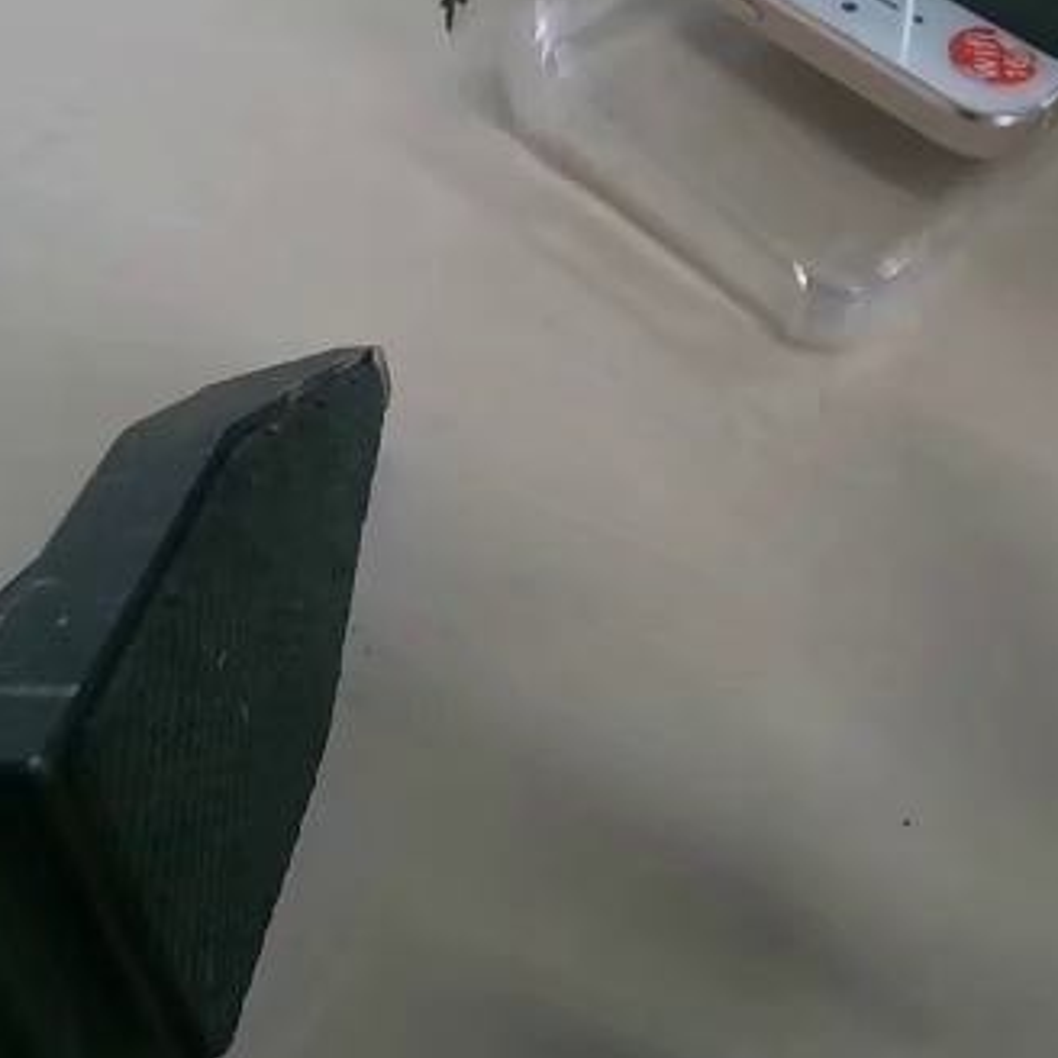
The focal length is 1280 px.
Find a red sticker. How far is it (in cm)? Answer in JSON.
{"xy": [978, 53], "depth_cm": 15.7}
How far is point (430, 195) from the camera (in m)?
0.159
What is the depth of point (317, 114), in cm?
16.5
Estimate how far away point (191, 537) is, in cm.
6.7
